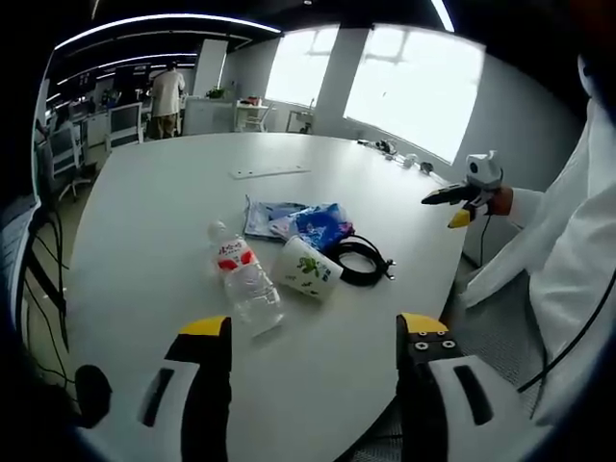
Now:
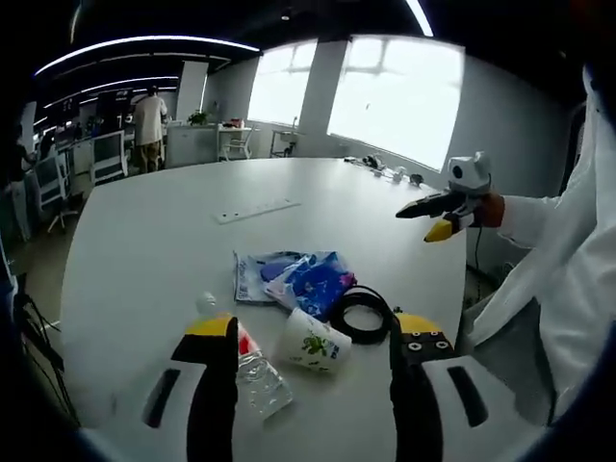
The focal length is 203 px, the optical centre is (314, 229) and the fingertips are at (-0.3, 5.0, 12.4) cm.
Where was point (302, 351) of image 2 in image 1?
[297, 270]
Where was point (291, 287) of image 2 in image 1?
[294, 223]
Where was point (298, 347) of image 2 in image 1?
[294, 266]
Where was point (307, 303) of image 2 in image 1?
[307, 240]
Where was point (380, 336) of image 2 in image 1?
[373, 279]
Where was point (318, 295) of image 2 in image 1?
[318, 236]
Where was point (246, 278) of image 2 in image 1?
[256, 218]
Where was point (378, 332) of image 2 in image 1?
[371, 275]
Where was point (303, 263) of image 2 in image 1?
[307, 211]
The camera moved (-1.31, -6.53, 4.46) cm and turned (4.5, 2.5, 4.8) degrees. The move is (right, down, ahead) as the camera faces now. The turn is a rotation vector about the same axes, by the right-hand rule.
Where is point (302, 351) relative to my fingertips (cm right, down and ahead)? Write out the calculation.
In image 1: (297, 270)
Lens distortion: too large to triangulate
Estimated depth ≈ 19.8 cm
Right of the camera ≈ -1.3 cm
Down from the camera ≈ 13.7 cm
From the fingertips = (right, down, depth) - fingertips = (-1.3, 13.7, 19.8) - (-0.3, 5.0, 12.4) = (-1.0, 8.7, 7.4) cm
Between the fingers? no
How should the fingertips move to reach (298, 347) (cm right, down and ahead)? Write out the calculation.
In image 1: (294, 266)
Lens distortion: too large to triangulate
Estimated depth ≈ 19.9 cm
Right of the camera ≈ -1.7 cm
Down from the camera ≈ 13.2 cm
From the fingertips = (right, down, depth) - fingertips = (-1.7, 13.2, 19.9) - (-0.3, 5.0, 12.4) = (-1.4, 8.2, 7.5) cm
Between the fingers? no
